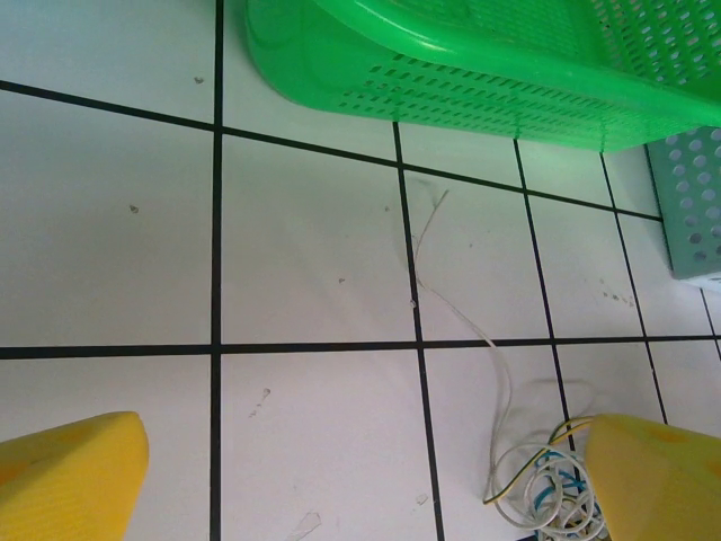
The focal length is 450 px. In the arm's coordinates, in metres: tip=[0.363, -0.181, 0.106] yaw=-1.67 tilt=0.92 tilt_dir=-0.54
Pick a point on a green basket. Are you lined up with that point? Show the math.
Green basket: at (589, 73)
Going straight down, the gripper lands at: (240, 432)
Error right in the picture ≈ 0.112 m
Error up in the picture ≈ 0.147 m
Picture right, in the arm's axes = (cos(yaw), sin(yaw)) = (cos(-1.67), sin(-1.67)) = (-0.099, -0.995)
Picture up, in the arm's axes = (-sin(yaw), cos(yaw)) = (0.995, -0.099)
Move = error right × picture right + error up × picture up = 0.112 × (-0.099, -0.995) + 0.147 × (0.995, -0.099) = (0.135, -0.126) m
Goal = tip + move = (0.363, -0.181) + (0.135, -0.126) = (0.498, -0.307) m
Distance to move = √(0.135² + (-0.126)²) = 0.185 m
Lined up (within 0.02 m)? 0.185 ≥ 0.02, so no
